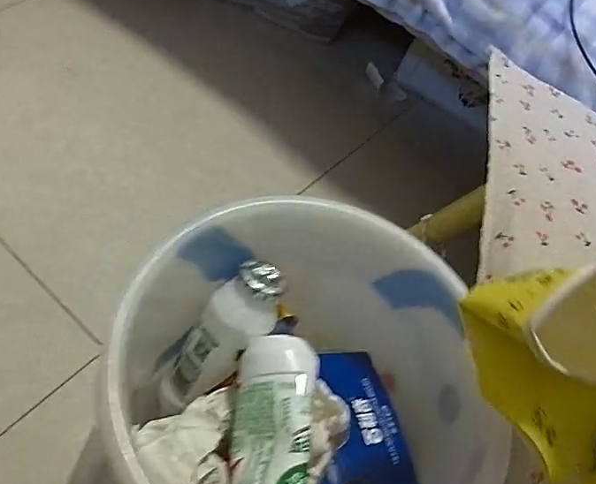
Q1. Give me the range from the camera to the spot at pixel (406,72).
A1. 38.0 inches

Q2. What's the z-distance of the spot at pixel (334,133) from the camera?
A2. 32.3 inches

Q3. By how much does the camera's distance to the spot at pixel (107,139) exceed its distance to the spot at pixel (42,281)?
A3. 5.6 inches

